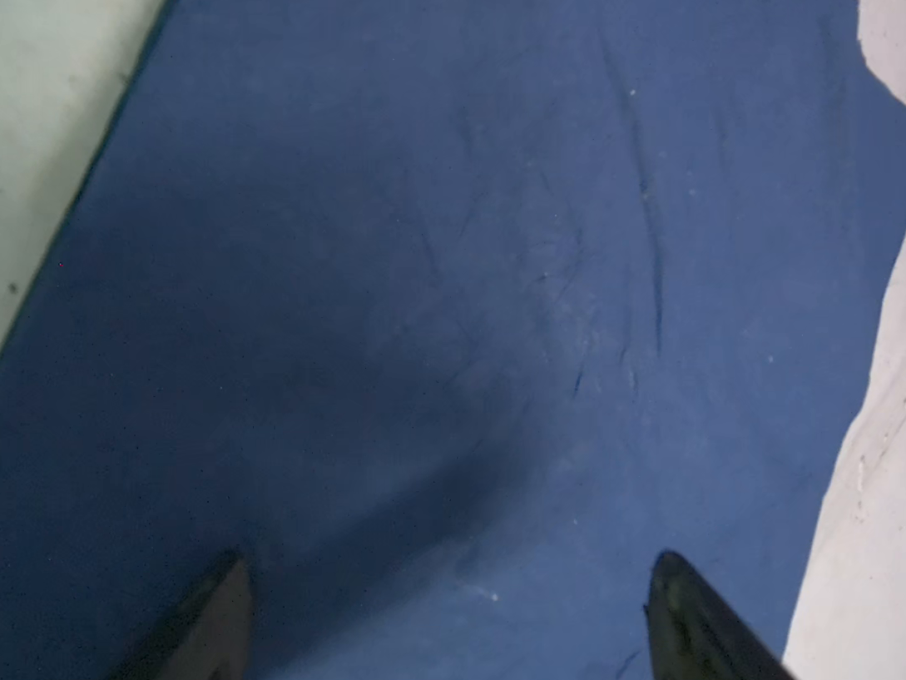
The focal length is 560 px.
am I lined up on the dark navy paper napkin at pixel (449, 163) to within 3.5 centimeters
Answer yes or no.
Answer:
No.
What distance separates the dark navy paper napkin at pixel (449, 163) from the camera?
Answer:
11 centimeters.
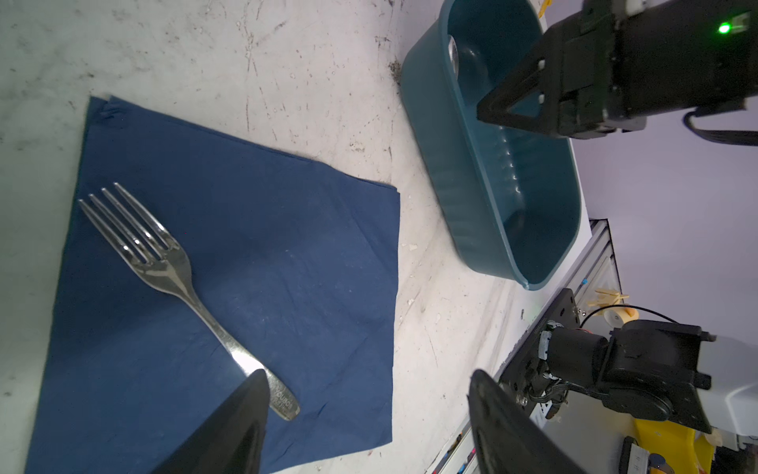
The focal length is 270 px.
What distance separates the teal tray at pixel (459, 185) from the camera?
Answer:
23 centimeters.
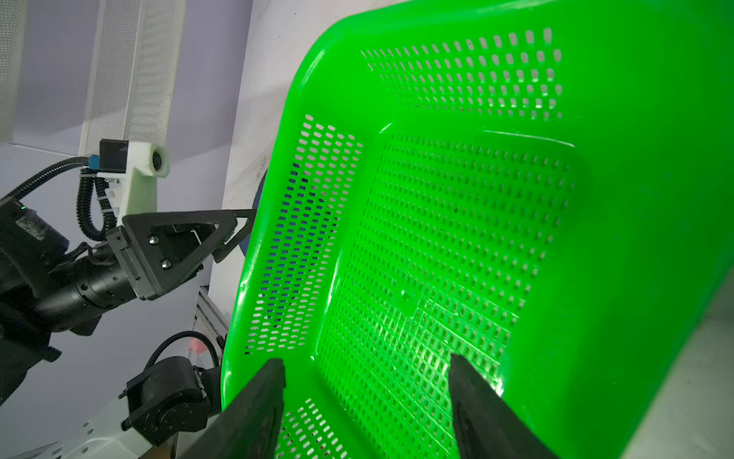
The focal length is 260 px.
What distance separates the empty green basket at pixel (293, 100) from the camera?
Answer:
22 centimeters.
